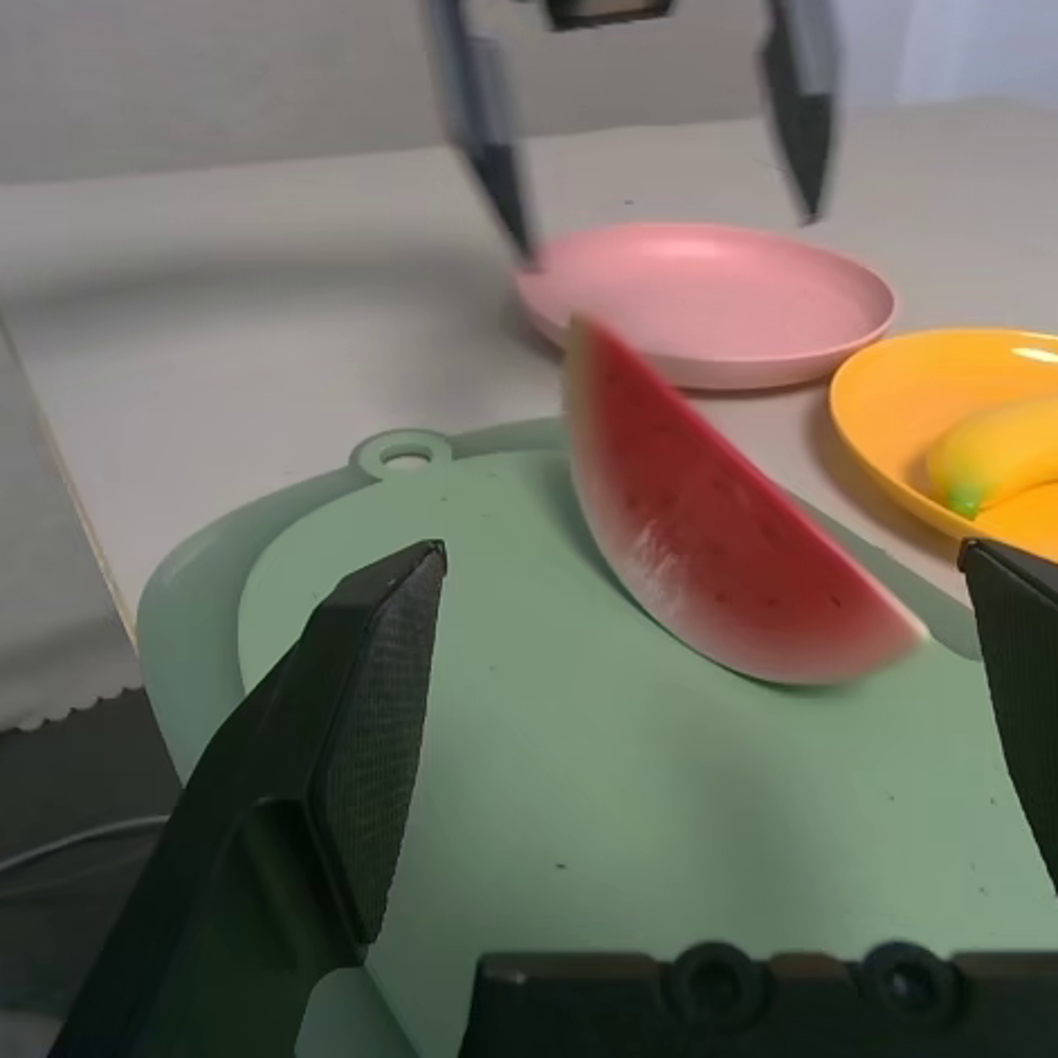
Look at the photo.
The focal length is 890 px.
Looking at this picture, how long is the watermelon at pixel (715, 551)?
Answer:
Approximately 111 millimeters.
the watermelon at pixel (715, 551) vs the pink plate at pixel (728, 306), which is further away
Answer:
I think the pink plate.
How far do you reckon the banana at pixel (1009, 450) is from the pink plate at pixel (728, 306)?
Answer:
Around 190 millimeters, point to point.
